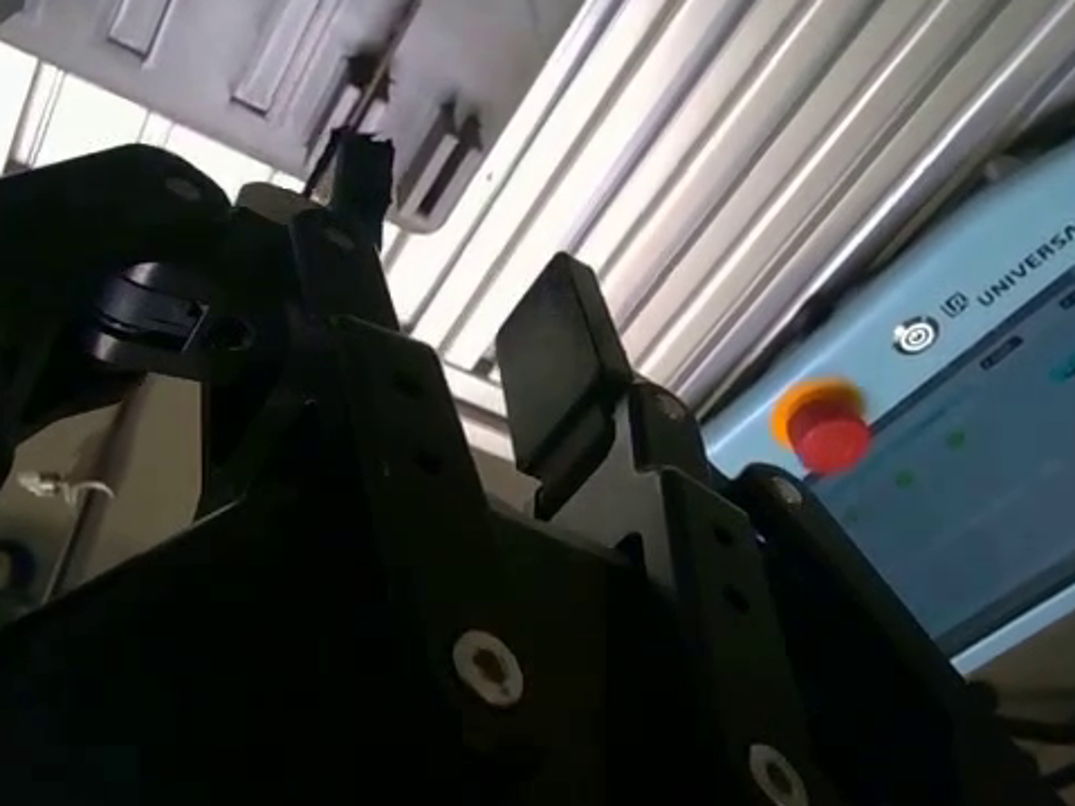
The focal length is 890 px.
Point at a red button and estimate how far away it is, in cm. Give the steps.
Position in the image: (827, 434)
Edges: (806, 402), (850, 467)
Apparent size = sqrt((850 - 806)^2 + (467 - 402)^2) = 78 px
Actual size ≈ 3.0 cm
Depth = focal length * actual size / apparent size = 890 * 3.0 / 78 = 34.2 cm
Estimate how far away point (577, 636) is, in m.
0.078
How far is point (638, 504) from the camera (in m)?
0.099
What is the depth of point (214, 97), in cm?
30.1
